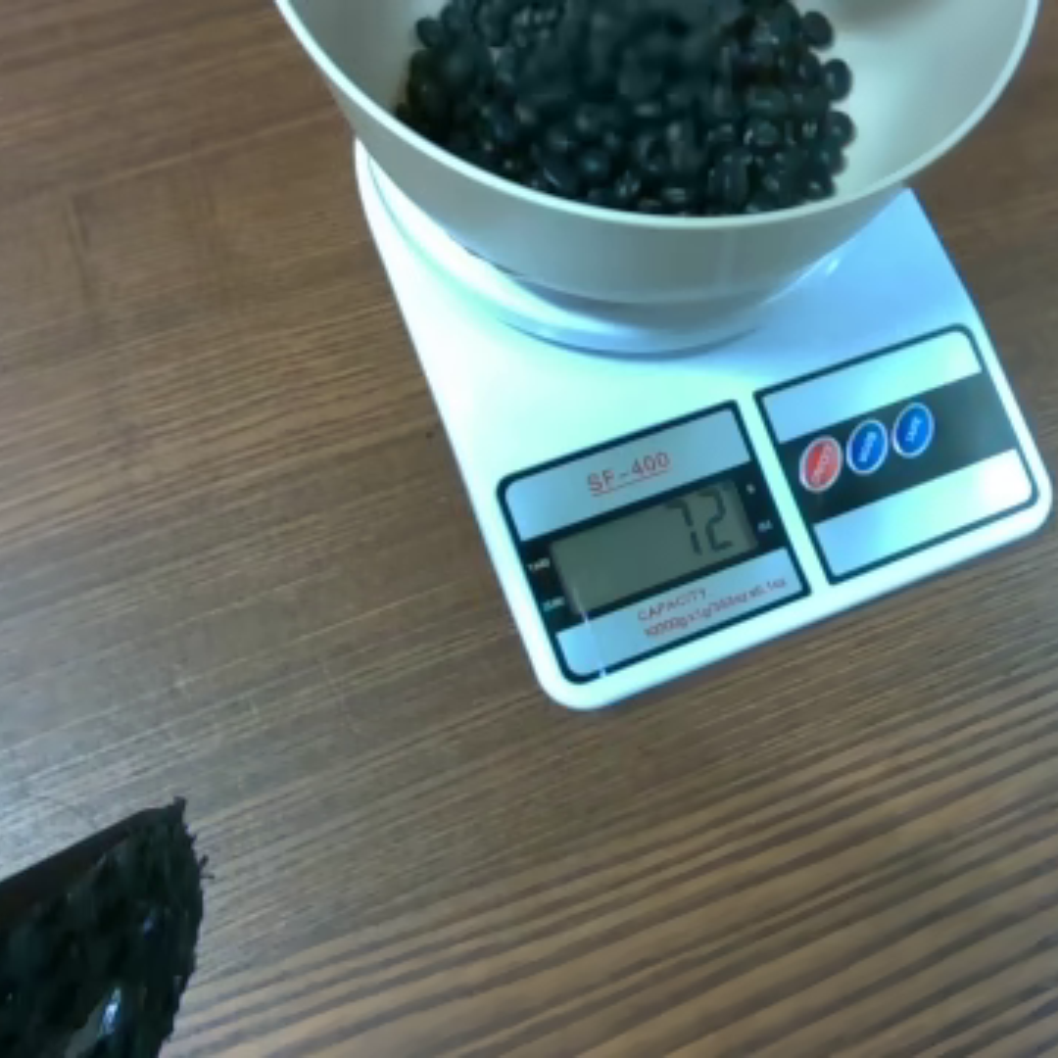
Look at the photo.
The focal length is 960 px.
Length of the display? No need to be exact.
It's about 5 centimeters long.

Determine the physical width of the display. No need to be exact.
Just about 2 centimeters.

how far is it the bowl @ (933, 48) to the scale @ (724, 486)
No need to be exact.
Straight line: 12 centimeters.

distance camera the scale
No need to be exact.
The scale sits about 25 centimeters away.

